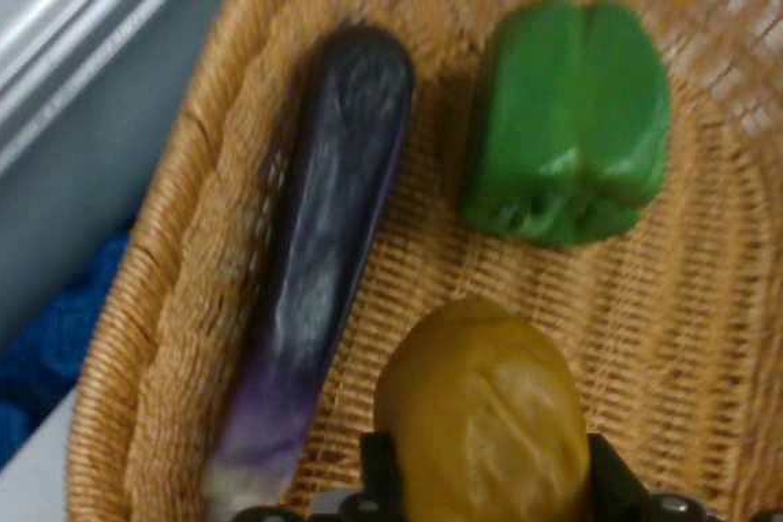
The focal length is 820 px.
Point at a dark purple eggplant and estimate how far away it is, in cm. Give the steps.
Pixel: (319, 260)
Endpoints: (264, 280), (352, 303)
Size in the image = √((352 - 264)² + (303 - 280)²) = 91 px
Physical size ≈ 3.1 cm
Depth = focal length · physical size / size in the image = 820 · 3.1 / 91 = 27.9 cm
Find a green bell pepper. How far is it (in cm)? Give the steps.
Pixel: (571, 123)
Endpoints: (474, 108), (667, 137)
Size in the image = √((667 - 474)² + (137 - 108)²) = 195 px
Physical size ≈ 6.7 cm
Depth = focal length · physical size / size in the image = 820 · 6.7 / 195 = 28.2 cm
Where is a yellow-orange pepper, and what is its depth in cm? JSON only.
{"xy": [495, 444], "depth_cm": 16.3}
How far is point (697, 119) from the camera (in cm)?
34.1
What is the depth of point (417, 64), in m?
0.337
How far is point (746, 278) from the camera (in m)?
0.325
